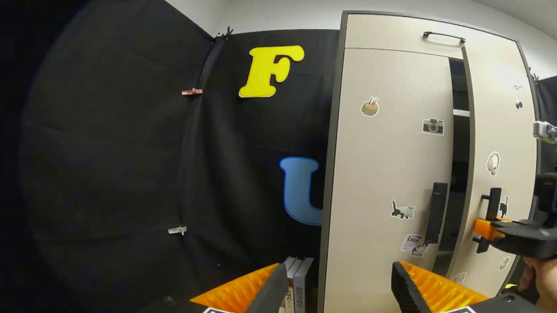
**Question:** How far does pixel column 363, row 89 sit from the shoe cabinet near column 388, row 188? Use a full sentence.
**Answer:** A straight line from the shoe cabinet near column 388, row 188 to pixel column 363, row 89 would be 25.1 cm long.

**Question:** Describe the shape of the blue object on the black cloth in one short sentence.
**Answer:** It is shaped like the letter U.

**Question:** Please report the distance between the lens and the shoe cabinet near column 388, row 188. Use a full sentence.
**Answer:** Seen from the camera, the shoe cabinet near column 388, row 188 lies at a depth of 39.8 cm.

**Question:** Can you tell if pixel column 363, row 89 is closer to the camera than pixel column 301, row 242? Answer yes or no.
**Answer:** yes

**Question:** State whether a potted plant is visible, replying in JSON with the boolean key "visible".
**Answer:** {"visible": false}

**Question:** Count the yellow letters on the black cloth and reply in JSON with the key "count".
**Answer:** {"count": 1}

**Question:** What depth would a depth sensor at the camera report for pixel column 267, row 97? Use a full sentence.
**Answer:** Pixel column 267, row 97 appears at a camera distance of 93.5 cm.

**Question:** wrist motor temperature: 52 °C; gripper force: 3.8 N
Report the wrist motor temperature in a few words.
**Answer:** 52 °C

